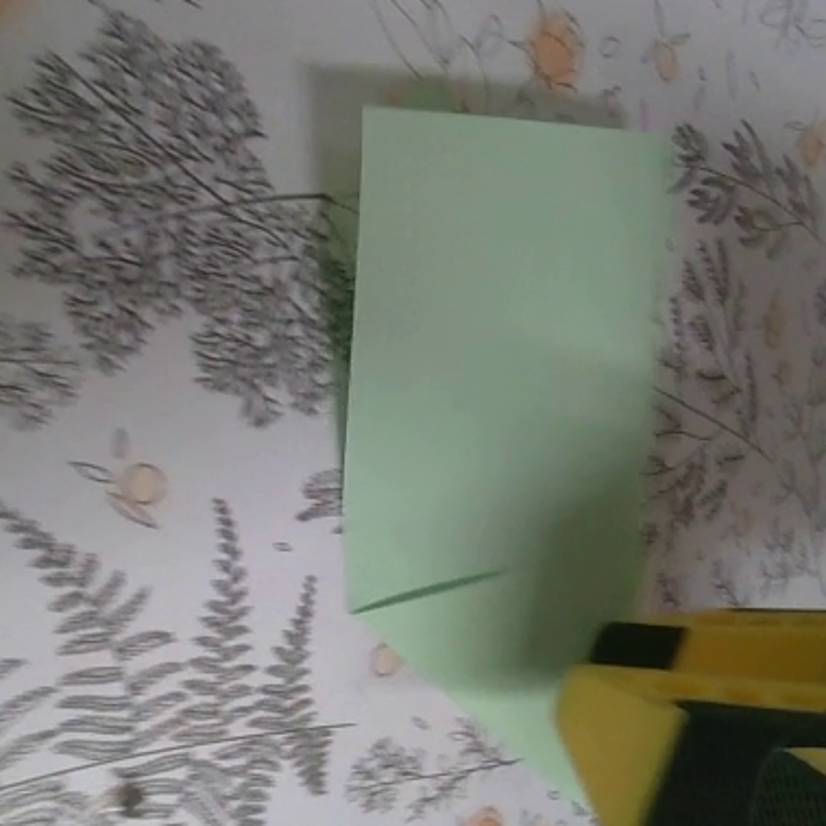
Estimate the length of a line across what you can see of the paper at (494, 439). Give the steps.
Actual size ~ 14.2 cm
Endpoints: (471, 713), (521, 122)
Apparent size = sqrt((521 - 471)**2 + (713 - 122)**2) = 593 px
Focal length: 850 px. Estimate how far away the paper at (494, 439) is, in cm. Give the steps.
Depth = focal length * actual size / apparent size = 850 * 14.2 / 593 = 20.4 cm
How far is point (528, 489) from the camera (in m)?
0.21
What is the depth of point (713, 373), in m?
0.27
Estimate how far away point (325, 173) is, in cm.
16.8
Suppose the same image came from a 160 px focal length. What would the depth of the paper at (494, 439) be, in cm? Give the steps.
Depth = focal length * actual size / apparent size = 160 * 14.2 / 593 = 3.8 cm
